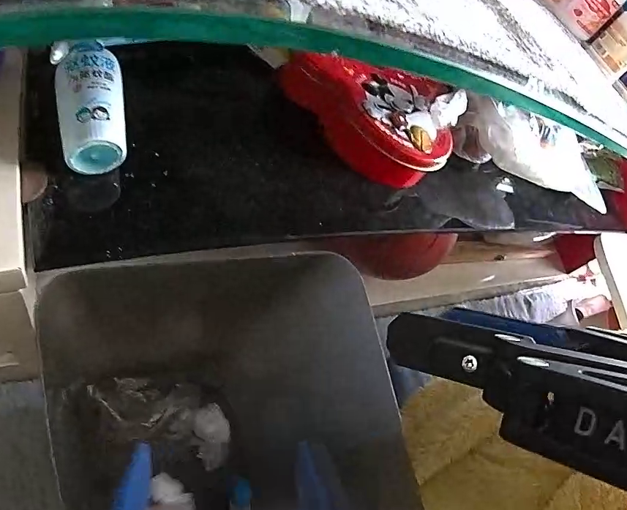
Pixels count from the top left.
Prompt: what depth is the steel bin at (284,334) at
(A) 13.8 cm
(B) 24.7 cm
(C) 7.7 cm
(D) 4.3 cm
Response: (B) 24.7 cm

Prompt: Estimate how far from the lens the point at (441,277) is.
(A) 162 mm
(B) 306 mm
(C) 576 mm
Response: (C) 576 mm

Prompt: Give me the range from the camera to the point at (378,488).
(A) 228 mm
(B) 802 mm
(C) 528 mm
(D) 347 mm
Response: (A) 228 mm

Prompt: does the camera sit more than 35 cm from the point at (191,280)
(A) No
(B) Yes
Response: (A) No

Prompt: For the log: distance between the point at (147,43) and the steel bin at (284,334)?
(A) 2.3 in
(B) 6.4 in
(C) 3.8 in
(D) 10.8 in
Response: (D) 10.8 in

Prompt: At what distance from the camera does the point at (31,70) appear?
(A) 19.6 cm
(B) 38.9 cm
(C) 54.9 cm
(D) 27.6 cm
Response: (D) 27.6 cm

